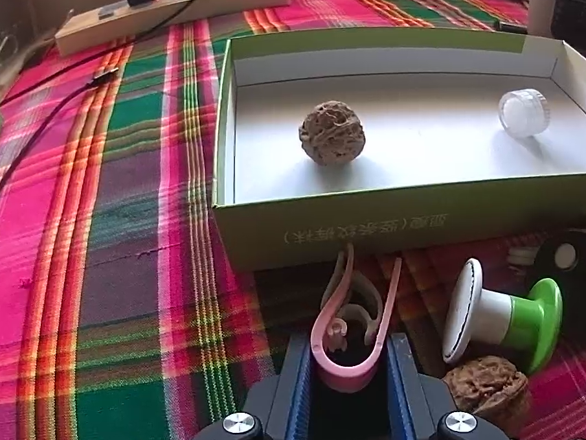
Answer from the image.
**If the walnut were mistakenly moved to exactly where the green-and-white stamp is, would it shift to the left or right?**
Right

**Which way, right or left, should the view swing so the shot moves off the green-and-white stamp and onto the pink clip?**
Left

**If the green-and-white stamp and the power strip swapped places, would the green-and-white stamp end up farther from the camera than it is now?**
Yes

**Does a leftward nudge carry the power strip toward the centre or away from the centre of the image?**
Away from the centre

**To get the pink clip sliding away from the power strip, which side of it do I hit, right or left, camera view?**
Left

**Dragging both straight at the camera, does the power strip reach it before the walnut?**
No

